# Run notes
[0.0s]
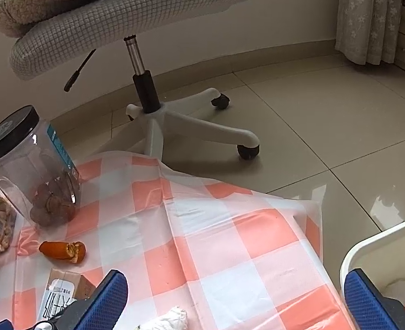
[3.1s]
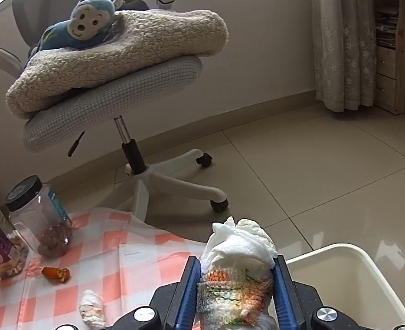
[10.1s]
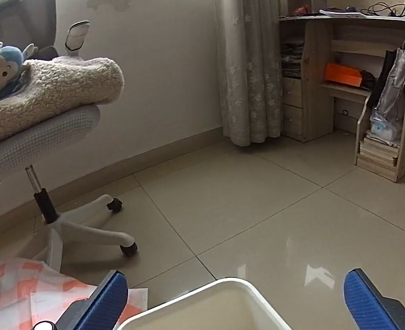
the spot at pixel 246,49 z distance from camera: 1207 mm.
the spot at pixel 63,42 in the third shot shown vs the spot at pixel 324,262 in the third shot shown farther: The spot at pixel 63,42 in the third shot shown.
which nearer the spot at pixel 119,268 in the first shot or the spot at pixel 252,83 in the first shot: The spot at pixel 119,268 in the first shot.
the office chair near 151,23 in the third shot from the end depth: 384 mm.
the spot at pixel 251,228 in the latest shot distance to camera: 885 mm.
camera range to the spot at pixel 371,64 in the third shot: 1174 mm.
